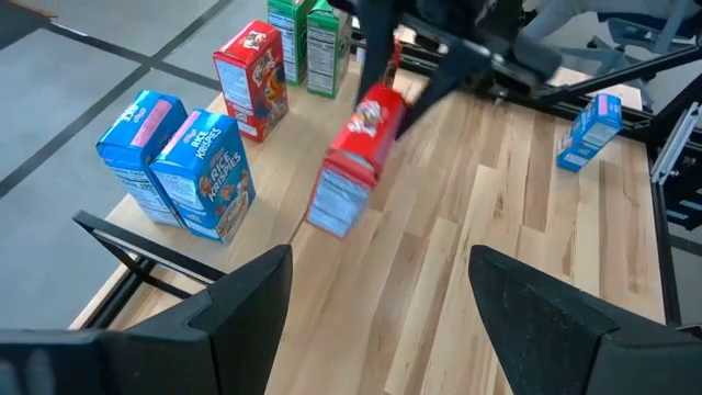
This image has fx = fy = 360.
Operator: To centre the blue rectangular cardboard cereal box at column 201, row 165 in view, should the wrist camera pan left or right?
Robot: left
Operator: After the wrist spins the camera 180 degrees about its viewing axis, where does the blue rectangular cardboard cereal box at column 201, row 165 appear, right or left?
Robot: right
